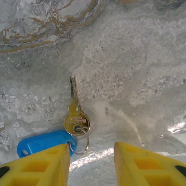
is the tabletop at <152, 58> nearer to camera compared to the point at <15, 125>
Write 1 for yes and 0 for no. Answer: 1
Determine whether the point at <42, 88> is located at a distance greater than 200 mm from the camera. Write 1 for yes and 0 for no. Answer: 0
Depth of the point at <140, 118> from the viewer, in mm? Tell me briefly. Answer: The point at <140, 118> sits 100 mm from the camera.
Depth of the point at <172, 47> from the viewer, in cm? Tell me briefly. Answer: The distance between the lens and the point at <172, 47> is 8.8 cm.
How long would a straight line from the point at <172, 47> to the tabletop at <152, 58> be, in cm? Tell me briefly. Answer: The tabletop at <152, 58> lies at a distance from the point at <172, 47> of about 1.2 cm.
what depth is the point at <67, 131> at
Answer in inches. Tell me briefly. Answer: In camera coordinates, the point at <67, 131> has a depth of 4.2 in.
